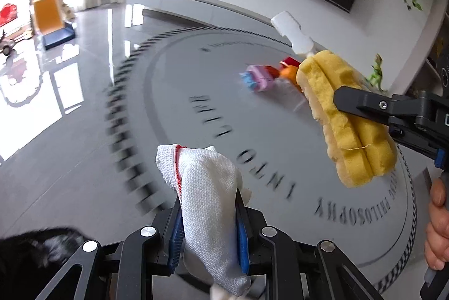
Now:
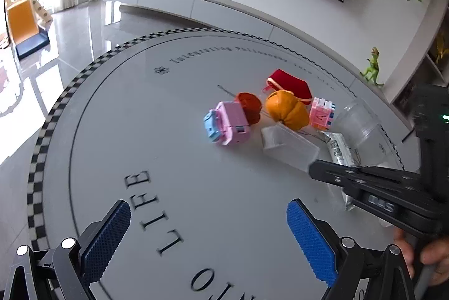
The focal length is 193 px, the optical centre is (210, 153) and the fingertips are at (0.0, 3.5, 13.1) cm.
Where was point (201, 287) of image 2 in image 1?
[246, 160]
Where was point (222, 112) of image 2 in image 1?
[254, 72]
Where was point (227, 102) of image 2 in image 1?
[258, 65]
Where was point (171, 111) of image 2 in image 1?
[217, 71]
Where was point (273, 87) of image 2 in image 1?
[284, 66]
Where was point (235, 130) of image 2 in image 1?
[267, 80]
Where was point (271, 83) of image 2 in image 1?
[283, 65]
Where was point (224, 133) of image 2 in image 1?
[258, 83]
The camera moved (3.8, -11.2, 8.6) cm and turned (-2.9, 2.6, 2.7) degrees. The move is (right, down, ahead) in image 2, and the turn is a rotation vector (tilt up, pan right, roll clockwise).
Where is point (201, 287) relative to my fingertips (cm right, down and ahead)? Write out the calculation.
Match in image 1: (246, 160)
Lens distortion: too large to triangulate
Depth by eye ≈ 12.8 cm
Right of the camera ≈ -0.7 cm
Down from the camera ≈ 10.8 cm
Offset = (right, down, depth) − fingertips = (-0.7, 10.8, 12.8) − (0.0, 3.5, 13.1) = (-0.7, 7.3, -0.3) cm
Would the fingertips close on that exact spot? no
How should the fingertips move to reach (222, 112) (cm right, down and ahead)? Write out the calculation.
Match in image 1: (254, 72)
Lens distortion: too large to triangulate
Depth by eye ≈ 20.6 cm
Right of the camera = (x − centre x) × depth ÷ focal length = (222 − 210) × 20.6 ÷ 193 = 1.3 cm
Down from the camera = (y − centre y) × depth ÷ focal length = (112 − 153) × 20.6 ÷ 193 = -4.4 cm
Offset = (right, down, depth) − fingertips = (1.3, -4.4, 20.6) − (0.0, 3.5, 13.1) = (1.3, -7.9, 7.5) cm
Would the fingertips close on that exact spot? no
